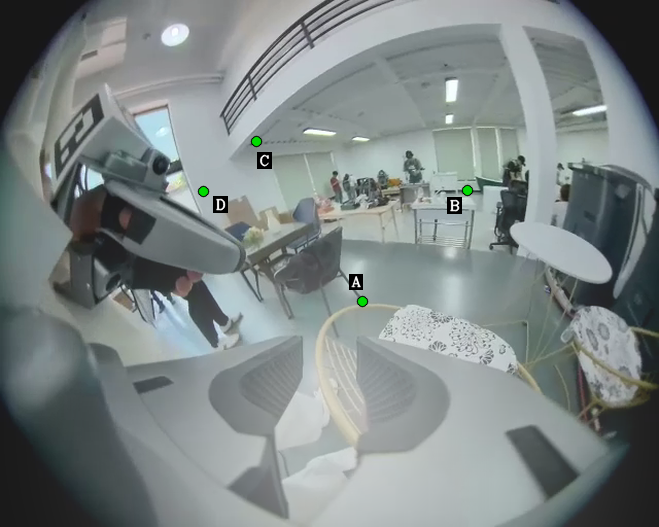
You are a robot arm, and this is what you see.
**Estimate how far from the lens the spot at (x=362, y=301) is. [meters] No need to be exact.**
1.3 m.

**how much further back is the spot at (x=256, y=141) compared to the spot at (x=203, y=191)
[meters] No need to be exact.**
0.6 m.

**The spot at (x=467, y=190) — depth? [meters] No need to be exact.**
4.7 m.

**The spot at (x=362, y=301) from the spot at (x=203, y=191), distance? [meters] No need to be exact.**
4.2 m.

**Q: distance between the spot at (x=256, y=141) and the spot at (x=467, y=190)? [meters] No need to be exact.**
7.7 m.

